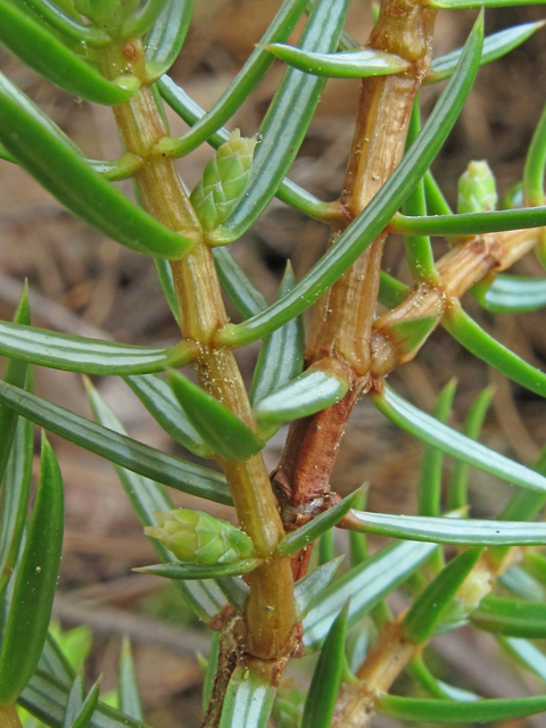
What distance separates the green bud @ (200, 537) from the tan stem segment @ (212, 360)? 0.7 centimetres
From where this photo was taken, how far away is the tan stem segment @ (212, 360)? 3.8 centimetres
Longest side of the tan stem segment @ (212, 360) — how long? 2.5 centimetres
